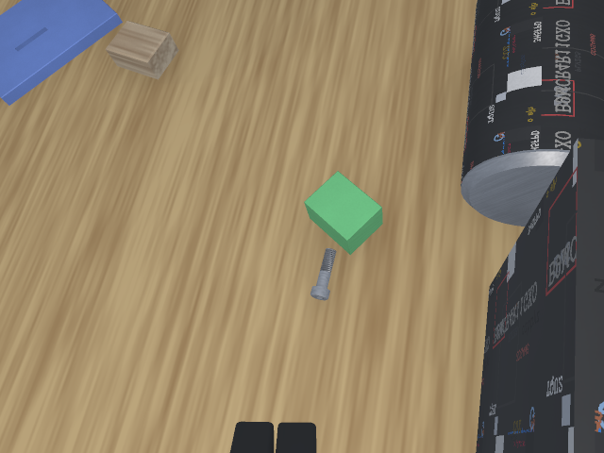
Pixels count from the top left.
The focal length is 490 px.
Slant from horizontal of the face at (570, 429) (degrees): 88
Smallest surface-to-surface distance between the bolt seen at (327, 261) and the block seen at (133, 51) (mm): 170
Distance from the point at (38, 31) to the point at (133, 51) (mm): 95
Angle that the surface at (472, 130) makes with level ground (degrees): 72
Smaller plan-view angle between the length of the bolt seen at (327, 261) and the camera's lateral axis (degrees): 75
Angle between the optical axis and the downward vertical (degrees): 26
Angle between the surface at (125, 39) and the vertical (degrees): 90
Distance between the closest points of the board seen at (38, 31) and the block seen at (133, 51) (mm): 24
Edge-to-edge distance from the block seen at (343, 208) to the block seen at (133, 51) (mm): 149
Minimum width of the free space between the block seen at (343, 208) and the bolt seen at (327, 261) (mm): 4
